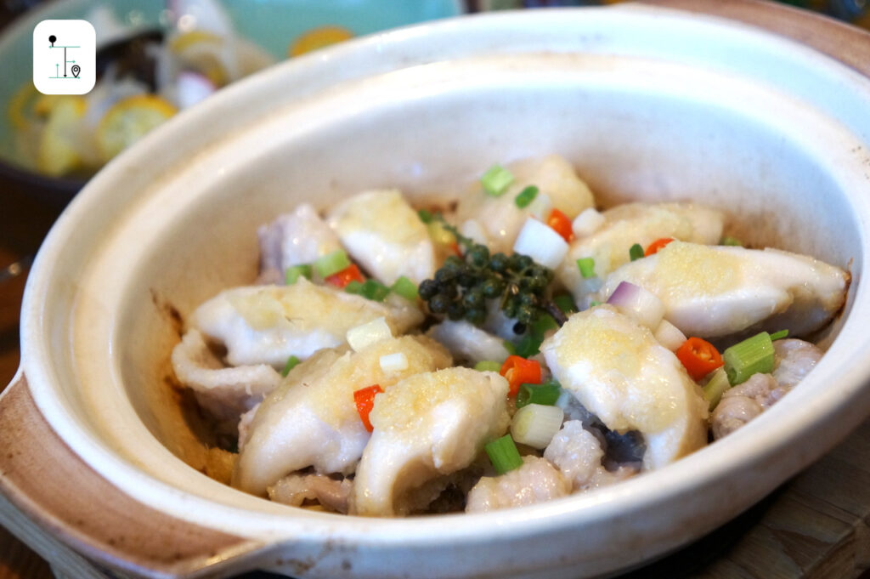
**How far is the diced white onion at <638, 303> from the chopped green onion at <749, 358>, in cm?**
3.0cm

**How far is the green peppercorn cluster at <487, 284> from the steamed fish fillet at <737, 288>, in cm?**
6.5cm

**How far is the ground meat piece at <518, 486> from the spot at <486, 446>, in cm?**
1.5cm

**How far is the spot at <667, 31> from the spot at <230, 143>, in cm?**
14.2cm

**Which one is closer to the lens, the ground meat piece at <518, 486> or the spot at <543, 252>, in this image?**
the ground meat piece at <518, 486>

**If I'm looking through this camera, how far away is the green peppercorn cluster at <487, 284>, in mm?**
284mm

